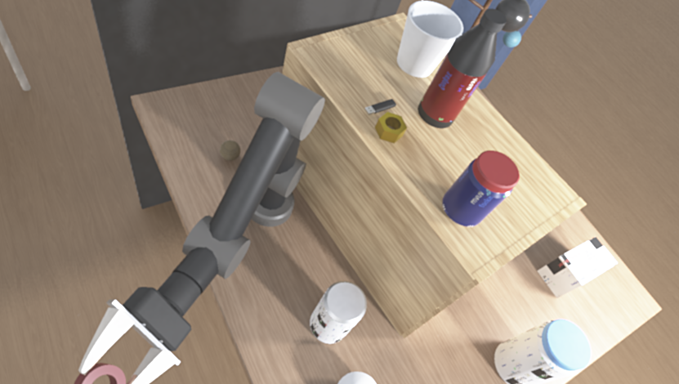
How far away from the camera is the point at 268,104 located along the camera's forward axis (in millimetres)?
602

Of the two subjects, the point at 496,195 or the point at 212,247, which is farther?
the point at 212,247

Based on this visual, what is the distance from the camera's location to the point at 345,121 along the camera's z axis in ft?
2.203

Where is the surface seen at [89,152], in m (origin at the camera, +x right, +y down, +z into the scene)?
(-0.934, -0.148, 1.696)

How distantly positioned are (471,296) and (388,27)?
0.526 meters

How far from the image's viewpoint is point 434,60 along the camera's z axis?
0.724 metres

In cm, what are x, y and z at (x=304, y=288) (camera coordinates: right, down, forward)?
(-6.2, 17.1, 79.8)

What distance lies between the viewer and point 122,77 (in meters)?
1.114

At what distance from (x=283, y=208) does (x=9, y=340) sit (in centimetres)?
106.1

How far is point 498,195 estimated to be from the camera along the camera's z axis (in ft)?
1.795

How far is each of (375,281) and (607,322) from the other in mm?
505

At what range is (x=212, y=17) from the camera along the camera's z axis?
109.9 cm

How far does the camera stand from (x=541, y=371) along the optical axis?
706mm

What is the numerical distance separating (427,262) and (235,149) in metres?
0.442

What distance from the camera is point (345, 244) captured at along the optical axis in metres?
0.830

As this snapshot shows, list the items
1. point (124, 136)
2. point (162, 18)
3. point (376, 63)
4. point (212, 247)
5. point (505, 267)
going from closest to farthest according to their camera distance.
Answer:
1. point (212, 247)
2. point (376, 63)
3. point (505, 267)
4. point (162, 18)
5. point (124, 136)

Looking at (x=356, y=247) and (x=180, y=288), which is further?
(x=356, y=247)
